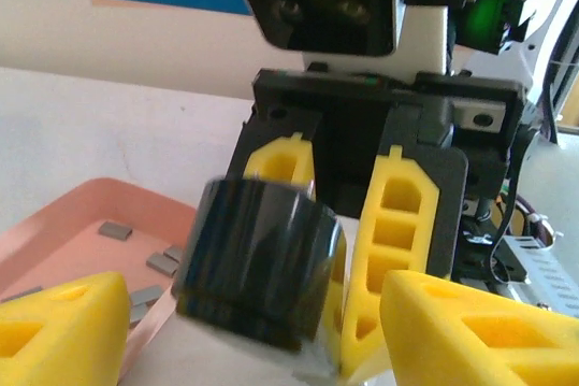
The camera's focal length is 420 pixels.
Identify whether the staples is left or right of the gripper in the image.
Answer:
left
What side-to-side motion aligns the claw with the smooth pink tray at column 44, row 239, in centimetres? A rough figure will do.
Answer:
16 to the left
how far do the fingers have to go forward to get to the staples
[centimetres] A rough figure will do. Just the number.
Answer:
23
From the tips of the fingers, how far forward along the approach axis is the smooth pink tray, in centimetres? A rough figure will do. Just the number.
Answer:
19
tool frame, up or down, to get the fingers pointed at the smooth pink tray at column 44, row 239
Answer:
down
